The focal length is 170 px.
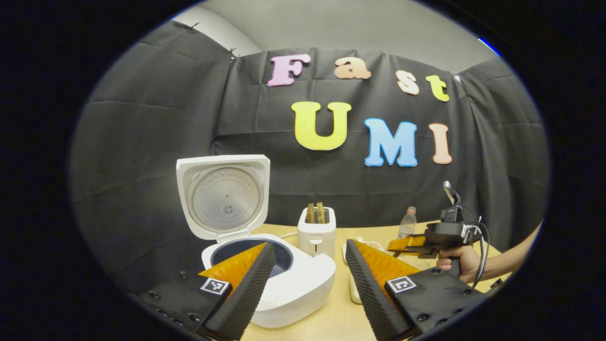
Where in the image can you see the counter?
(332,319)

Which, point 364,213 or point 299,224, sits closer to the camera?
point 299,224

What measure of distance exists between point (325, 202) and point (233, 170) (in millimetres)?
653

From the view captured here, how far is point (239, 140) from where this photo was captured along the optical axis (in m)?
0.933

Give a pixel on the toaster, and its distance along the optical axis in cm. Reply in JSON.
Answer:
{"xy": [316, 231], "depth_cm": 50.4}

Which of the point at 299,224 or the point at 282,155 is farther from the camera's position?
the point at 282,155

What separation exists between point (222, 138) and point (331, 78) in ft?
2.707

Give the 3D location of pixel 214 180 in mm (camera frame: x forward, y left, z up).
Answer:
(355, 219, -28)

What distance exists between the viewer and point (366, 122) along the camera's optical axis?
851 mm

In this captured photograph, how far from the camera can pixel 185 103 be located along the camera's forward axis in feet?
2.211

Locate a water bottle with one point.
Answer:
[407,223]

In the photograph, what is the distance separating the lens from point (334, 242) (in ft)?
1.759

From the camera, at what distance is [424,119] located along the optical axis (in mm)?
795

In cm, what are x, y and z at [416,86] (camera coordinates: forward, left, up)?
(78.5, -79.9, 69.5)

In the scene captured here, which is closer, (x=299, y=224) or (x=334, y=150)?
(x=299, y=224)

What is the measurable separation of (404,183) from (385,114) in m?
0.497

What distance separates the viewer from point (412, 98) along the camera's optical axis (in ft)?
2.615

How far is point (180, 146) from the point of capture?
2.290 ft

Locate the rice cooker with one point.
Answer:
(282, 288)

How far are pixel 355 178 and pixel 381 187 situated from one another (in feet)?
0.575

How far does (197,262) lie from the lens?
71.1 centimetres
